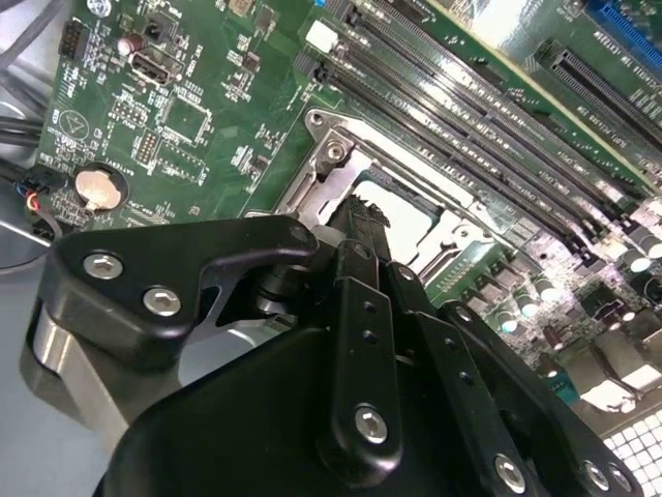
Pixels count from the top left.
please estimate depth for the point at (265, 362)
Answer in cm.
7.3
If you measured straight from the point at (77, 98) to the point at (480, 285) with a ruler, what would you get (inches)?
7.8
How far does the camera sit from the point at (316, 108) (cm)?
16.3
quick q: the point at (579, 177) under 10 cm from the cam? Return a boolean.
False
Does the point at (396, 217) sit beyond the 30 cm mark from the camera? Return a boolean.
False
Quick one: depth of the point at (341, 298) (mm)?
91
